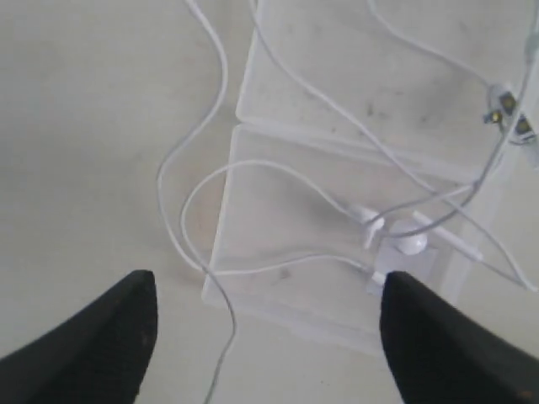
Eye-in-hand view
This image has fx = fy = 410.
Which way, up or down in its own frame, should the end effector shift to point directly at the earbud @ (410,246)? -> Move the gripper down.
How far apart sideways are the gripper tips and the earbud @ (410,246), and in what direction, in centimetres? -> 6.7 centimetres to the right.
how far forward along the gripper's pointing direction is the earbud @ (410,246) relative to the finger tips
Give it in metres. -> The earbud @ (410,246): 0.074 metres.
